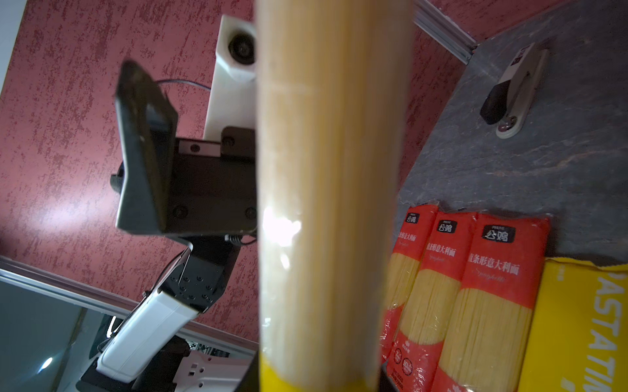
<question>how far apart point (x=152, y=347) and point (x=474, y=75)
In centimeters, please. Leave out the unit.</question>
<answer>77</answer>
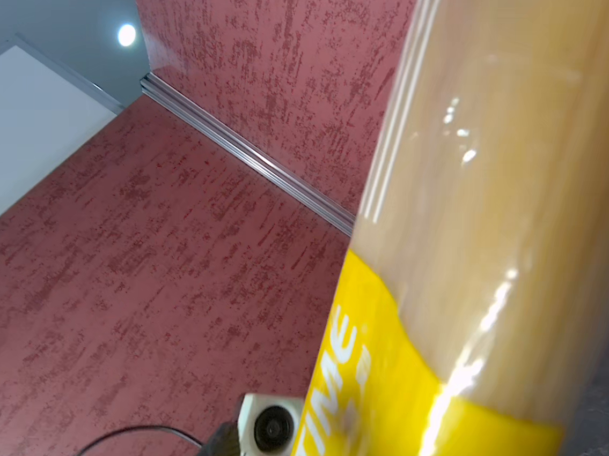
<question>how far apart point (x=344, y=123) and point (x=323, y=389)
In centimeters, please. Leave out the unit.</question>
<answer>59</answer>
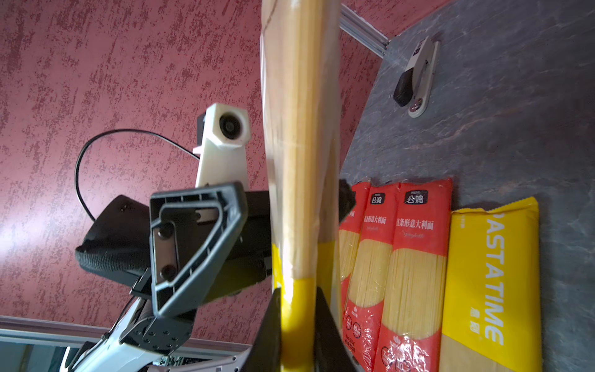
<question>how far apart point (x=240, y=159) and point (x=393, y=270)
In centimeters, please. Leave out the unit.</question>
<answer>29</answer>
